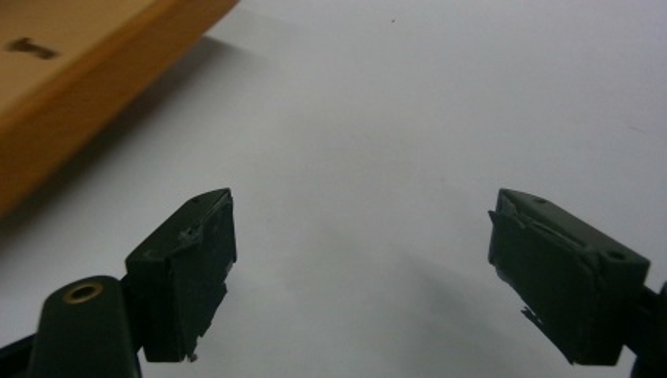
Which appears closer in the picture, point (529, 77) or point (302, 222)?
point (302, 222)

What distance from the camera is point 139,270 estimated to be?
61 mm

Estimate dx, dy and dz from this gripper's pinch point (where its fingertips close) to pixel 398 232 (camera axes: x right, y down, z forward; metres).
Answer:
(0.017, 0.010, 0.020)

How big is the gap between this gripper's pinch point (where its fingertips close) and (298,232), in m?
0.032

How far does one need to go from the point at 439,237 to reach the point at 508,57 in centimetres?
12.3

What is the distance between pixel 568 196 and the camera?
5.54 inches

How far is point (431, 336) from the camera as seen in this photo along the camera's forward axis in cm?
11.2

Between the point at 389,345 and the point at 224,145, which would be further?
the point at 224,145

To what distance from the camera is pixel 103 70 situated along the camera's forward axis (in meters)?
0.123

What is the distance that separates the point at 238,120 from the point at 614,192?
168 mm

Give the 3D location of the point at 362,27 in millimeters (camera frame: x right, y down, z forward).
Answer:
(18, -97, 205)

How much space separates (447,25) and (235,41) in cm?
12.7

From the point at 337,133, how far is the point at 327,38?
0.074m

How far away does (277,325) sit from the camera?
0.373 ft

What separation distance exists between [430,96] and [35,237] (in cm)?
18.2

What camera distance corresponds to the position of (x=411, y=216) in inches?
5.34

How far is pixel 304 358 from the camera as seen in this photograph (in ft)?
0.355

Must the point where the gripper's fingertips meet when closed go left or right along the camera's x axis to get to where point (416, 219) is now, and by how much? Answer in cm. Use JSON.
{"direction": "right", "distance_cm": 2.4}

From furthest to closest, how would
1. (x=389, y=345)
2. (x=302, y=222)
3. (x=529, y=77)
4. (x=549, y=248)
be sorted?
(x=529, y=77) > (x=302, y=222) > (x=389, y=345) > (x=549, y=248)

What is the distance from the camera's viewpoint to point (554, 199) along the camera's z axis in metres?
0.140

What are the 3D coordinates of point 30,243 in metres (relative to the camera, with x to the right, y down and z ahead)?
(-0.116, 0.021, 0.130)

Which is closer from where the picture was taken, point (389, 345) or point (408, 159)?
point (389, 345)

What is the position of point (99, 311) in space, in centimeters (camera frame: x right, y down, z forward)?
(-3.8, 2.0, 5.6)

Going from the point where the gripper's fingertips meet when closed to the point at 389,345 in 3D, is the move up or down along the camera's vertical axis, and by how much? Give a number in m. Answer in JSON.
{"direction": "down", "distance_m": 0.044}

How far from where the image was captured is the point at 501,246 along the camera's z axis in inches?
3.26

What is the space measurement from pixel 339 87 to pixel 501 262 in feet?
0.403

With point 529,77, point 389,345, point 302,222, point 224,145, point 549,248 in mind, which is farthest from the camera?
point 529,77
